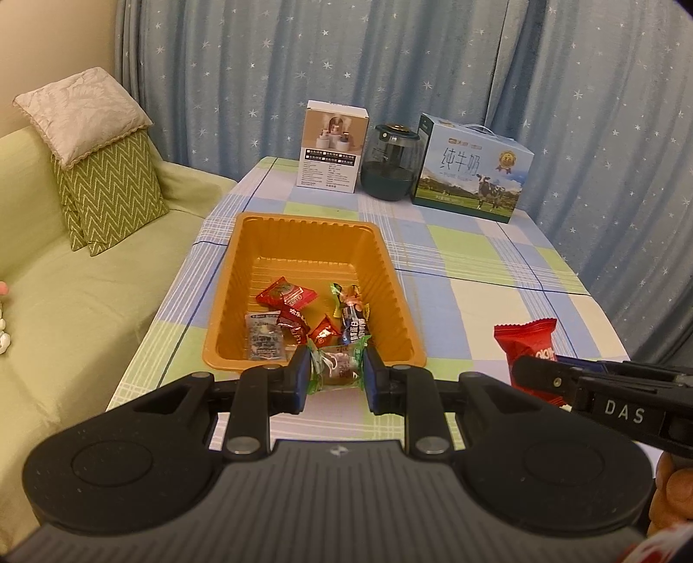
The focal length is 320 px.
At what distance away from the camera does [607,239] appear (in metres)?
0.86

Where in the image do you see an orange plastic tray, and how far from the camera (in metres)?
[243,269], 0.415 metres

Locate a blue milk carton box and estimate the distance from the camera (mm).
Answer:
(469, 170), 686 mm

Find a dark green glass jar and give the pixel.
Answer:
(390, 164)

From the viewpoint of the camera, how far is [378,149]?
2.182 feet

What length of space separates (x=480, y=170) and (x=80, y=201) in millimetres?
1207

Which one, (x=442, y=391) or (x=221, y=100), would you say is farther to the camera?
(x=221, y=100)

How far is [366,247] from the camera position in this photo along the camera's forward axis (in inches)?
19.27

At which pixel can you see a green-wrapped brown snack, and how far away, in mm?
(335, 365), 146 mm

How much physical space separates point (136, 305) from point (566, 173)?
4.402 ft

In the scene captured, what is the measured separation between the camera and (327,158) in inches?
26.74

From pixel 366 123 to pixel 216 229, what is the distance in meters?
0.38

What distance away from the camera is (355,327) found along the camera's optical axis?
384 millimetres

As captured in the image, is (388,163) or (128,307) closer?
(388,163)

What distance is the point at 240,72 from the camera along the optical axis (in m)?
0.97

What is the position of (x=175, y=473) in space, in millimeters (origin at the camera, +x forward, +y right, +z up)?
(47, -31, -38)

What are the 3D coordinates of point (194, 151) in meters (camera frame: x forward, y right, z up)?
(1.198, -0.605, 0.514)

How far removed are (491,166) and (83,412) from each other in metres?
1.19

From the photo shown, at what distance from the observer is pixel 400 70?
0.82m

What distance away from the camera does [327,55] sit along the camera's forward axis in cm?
84.6

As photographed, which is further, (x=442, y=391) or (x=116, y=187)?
(x=116, y=187)

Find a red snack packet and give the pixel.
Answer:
[526,342]

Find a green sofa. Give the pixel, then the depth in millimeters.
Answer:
(65, 303), 704 millimeters
